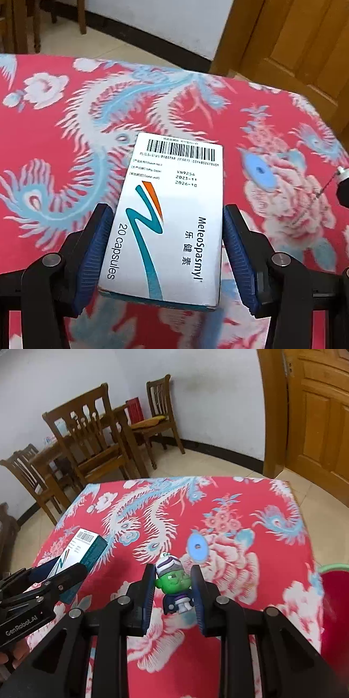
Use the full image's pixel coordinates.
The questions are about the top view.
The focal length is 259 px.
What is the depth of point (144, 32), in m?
1.503
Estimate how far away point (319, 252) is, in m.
0.206
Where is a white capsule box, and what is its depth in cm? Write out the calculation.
Position in the image: (171, 225)
Opposite edges: (114, 212), (222, 230)
Size in pixels = sqrt((222 - 114)**2 + (230 - 212)**2) = 109 px
Actual size ~ 4.9 cm
Distance = focal length * actual size / size in pixels = 259 * 4.9 / 109 = 11.6 cm
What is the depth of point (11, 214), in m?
0.174
